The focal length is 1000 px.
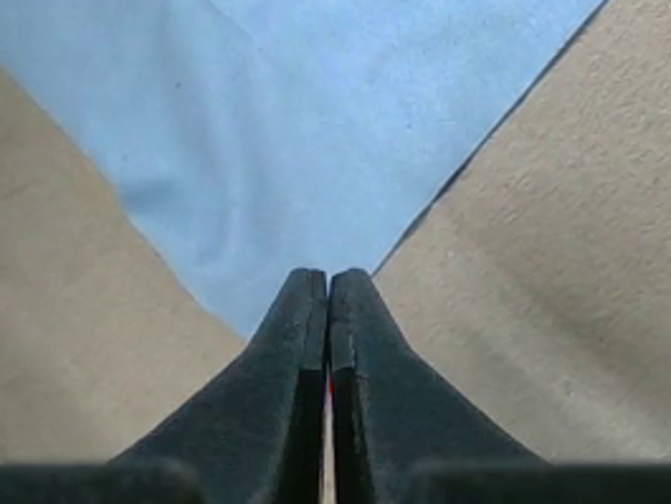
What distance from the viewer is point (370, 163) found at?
0.181 m

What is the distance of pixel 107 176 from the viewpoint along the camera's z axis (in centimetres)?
21.6

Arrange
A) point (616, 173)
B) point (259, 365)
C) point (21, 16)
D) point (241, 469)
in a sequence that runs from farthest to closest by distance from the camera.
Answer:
point (21, 16) > point (616, 173) > point (259, 365) > point (241, 469)

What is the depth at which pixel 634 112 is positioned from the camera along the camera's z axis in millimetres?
155

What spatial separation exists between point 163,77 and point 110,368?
0.232 feet

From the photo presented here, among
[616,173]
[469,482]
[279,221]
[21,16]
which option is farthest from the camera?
[21,16]

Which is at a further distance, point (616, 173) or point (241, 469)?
point (616, 173)

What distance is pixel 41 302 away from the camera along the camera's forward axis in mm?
237

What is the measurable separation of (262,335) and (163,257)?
0.333ft

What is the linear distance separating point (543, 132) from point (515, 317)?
0.033 m

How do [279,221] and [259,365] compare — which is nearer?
[259,365]

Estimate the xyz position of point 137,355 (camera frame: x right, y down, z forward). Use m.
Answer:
(-0.044, 0.023, 0.224)

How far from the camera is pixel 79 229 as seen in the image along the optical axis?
0.224 m

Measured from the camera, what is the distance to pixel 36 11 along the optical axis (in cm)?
21.5

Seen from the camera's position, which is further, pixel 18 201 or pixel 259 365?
pixel 18 201

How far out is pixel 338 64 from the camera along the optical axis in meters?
0.180

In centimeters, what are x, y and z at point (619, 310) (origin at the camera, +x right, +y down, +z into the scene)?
(4.7, 0.9, 16.4)

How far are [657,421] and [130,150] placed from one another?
0.117m

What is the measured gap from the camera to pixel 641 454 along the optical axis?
0.169m

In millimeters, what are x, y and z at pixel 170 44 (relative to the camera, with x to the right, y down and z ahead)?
(-33, -42, 198)

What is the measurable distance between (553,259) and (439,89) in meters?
0.035

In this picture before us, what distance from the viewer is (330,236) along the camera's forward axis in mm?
189

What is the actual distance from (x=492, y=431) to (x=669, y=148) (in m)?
0.083
